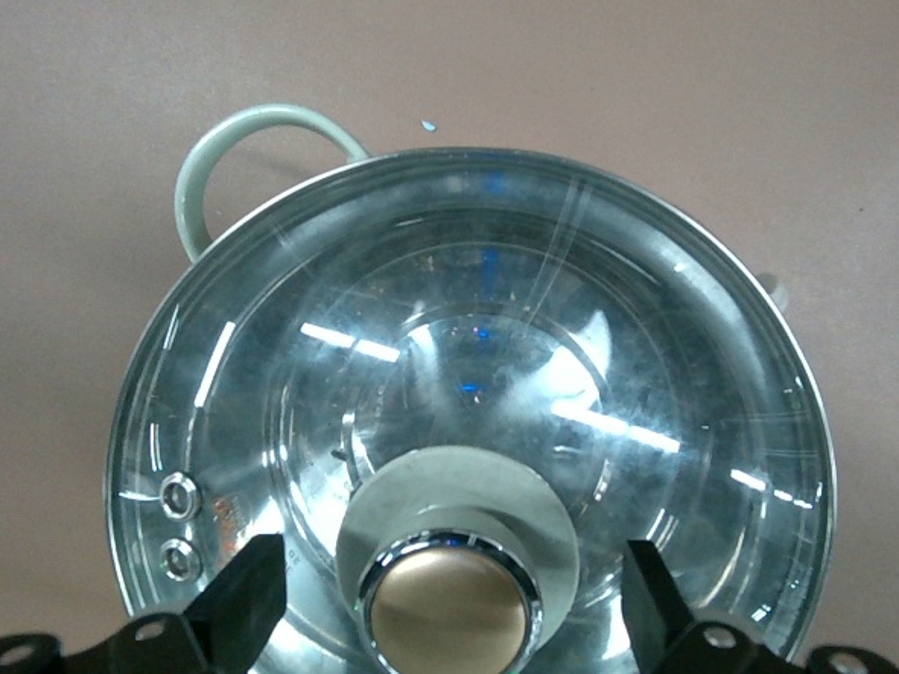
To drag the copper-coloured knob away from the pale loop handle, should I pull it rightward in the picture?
yes
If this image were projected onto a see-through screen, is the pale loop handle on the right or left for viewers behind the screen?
right
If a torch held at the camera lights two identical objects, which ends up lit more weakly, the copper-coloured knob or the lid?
the lid
